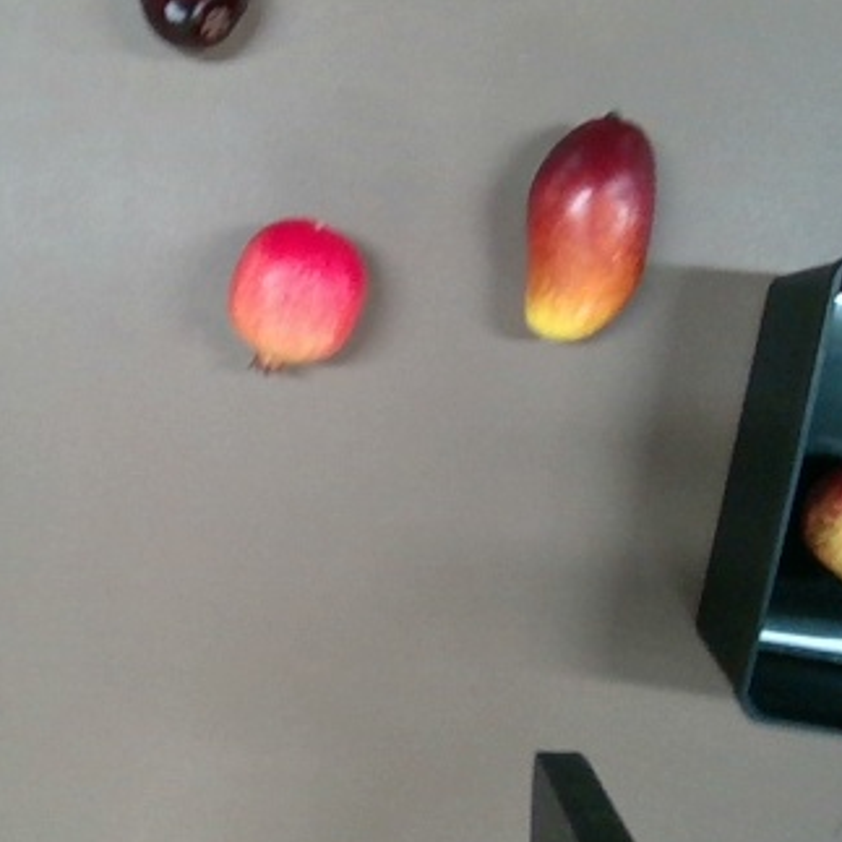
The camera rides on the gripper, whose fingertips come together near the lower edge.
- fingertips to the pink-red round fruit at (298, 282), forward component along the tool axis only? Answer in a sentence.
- The pink-red round fruit at (298, 282) lies ahead of the gripper tips, along the gripper axis, by 0.372 meters.
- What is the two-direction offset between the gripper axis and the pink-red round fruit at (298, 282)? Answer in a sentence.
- To center the pink-red round fruit at (298, 282) on the tool axis, the gripper moves 0.010 meters right and 0.103 meters up.
